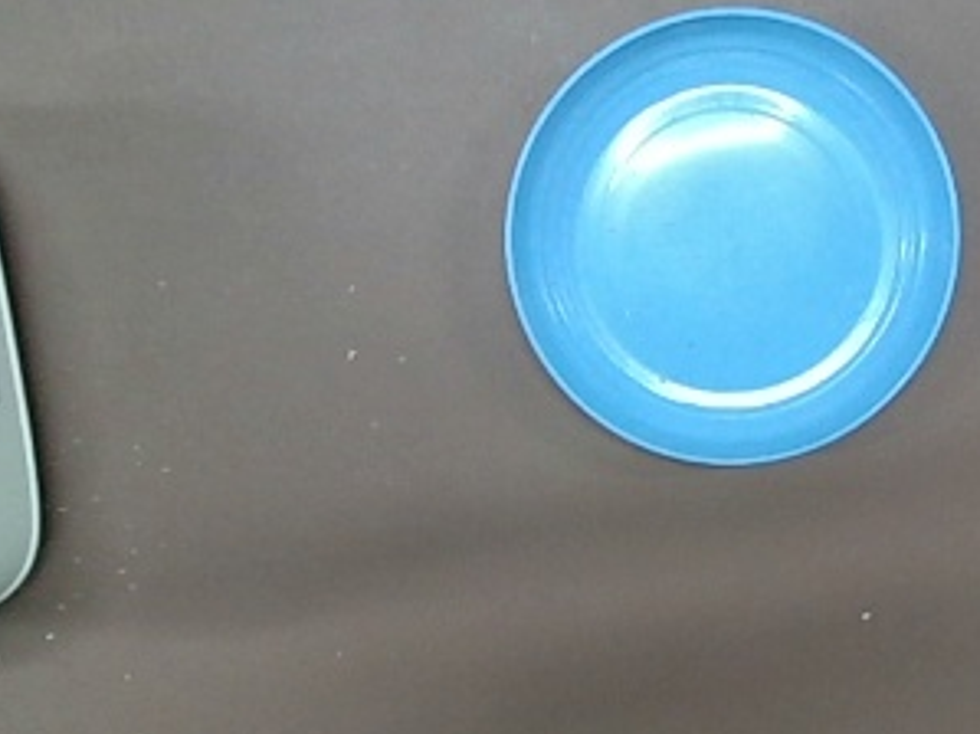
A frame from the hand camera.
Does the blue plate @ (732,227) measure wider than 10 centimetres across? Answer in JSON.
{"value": true}

